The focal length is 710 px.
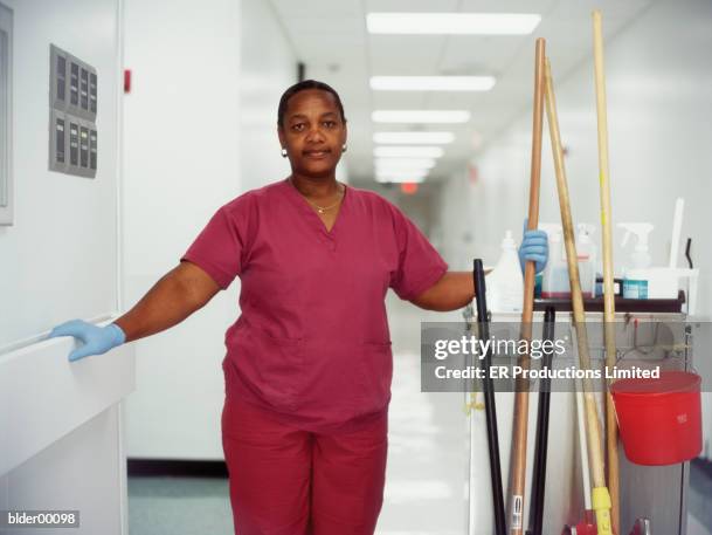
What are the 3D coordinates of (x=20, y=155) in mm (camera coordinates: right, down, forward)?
(-623, -209, 1322)

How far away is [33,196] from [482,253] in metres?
9.69

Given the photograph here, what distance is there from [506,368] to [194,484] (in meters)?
1.77

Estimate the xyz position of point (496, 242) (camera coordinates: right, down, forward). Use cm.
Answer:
(179, -31, 909)

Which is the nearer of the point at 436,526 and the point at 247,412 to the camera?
the point at 247,412

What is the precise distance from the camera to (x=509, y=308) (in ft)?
6.13

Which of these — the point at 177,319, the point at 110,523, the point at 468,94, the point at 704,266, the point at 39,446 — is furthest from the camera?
the point at 468,94

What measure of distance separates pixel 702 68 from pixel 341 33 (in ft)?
6.95

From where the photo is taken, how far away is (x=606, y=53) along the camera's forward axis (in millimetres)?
5053

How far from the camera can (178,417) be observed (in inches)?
122

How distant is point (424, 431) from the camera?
12.6 feet

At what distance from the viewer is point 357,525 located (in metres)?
1.62

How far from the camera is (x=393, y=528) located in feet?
8.52

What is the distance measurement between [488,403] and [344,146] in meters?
0.71

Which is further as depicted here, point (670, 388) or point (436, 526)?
point (436, 526)

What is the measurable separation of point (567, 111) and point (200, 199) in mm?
4053

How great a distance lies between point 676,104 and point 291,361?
309cm

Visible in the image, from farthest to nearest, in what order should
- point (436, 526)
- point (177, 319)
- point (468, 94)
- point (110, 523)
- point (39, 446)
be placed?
1. point (468, 94)
2. point (436, 526)
3. point (110, 523)
4. point (177, 319)
5. point (39, 446)

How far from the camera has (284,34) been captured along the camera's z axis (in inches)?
177

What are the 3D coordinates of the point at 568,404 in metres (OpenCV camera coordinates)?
(0.57, 0.37, 1.90)

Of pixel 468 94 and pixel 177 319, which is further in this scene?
pixel 468 94

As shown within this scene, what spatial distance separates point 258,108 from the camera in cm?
344

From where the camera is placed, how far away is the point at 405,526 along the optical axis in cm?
262
